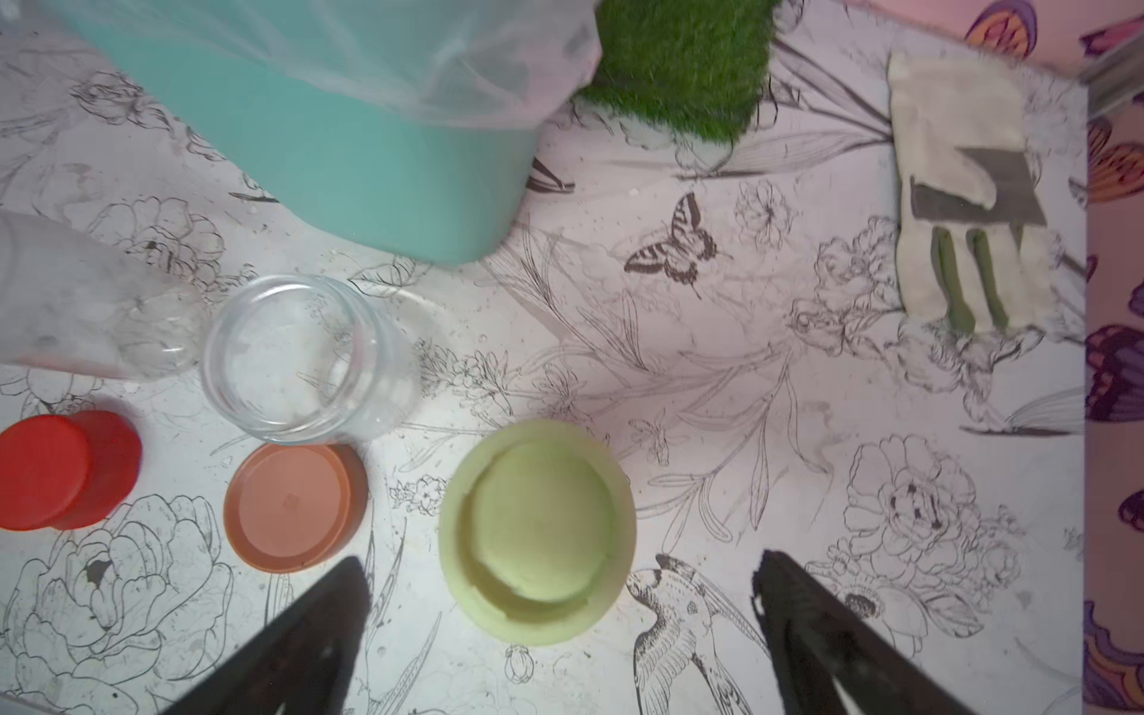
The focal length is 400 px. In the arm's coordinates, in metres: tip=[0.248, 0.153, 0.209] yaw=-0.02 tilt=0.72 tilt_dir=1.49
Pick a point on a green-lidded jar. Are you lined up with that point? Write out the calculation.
Green-lidded jar: at (537, 532)
Spot straight below the gripper: (555, 531)
Offset right in the image ≈ -0.008 m
Offset up in the image ≈ 0.000 m
Image right, in the arm's axes = (cos(yaw), sin(yaw)) = (cos(-0.02), sin(-0.02)) = (1.000, -0.020)
Image up, in the arm's axes = (-sin(yaw), cos(yaw)) = (0.020, 1.000)
Move = offset right · image right + offset up · image up = -0.008 · (1.000, -0.020) + 0.000 · (0.020, 1.000) = (-0.008, 0.000) m
Goal = tip + move = (0.248, 0.153) + (-0.008, 0.000) = (0.240, 0.153) m
Length of the move = √((-0.008)² + 0.000²) = 0.008 m
Lined up (within 0.02 m)? 0.008 < 0.02, so yes
